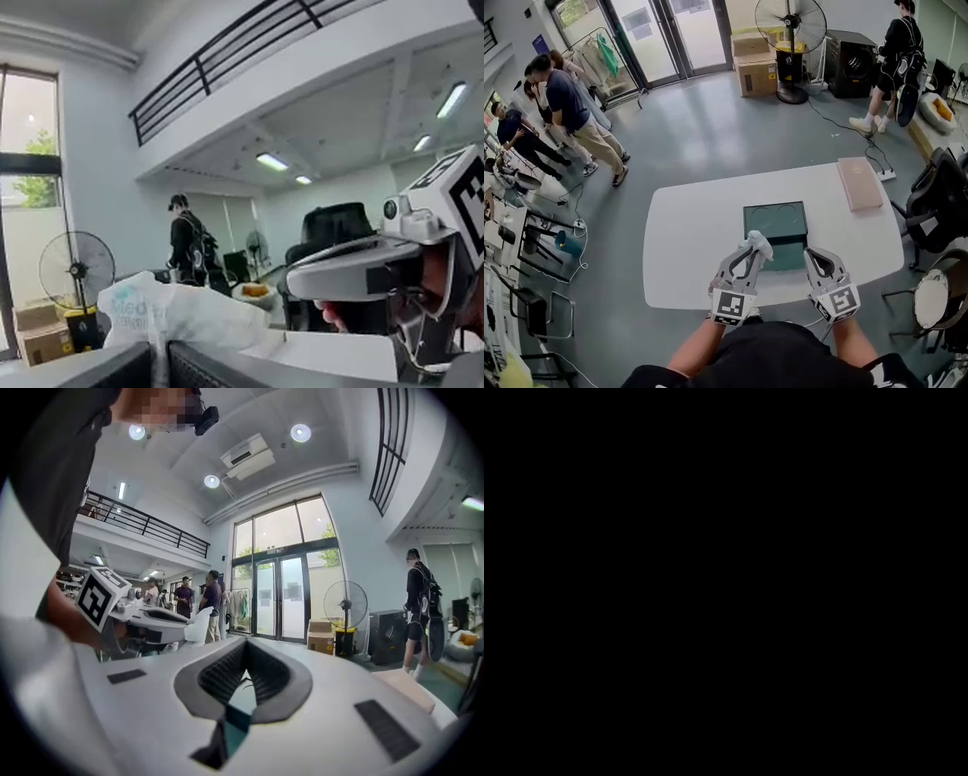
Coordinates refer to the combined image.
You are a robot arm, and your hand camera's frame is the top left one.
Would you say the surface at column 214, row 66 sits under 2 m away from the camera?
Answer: no
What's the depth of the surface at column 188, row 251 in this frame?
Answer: 2.1 m
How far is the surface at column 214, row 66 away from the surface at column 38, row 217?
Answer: 3.3 m
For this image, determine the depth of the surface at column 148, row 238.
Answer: 3.4 m
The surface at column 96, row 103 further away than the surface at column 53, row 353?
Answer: yes
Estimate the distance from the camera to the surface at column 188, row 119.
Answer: 3.0 m
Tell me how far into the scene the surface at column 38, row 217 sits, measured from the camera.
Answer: 2.1 m
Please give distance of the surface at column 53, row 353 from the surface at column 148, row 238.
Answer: 2.4 m
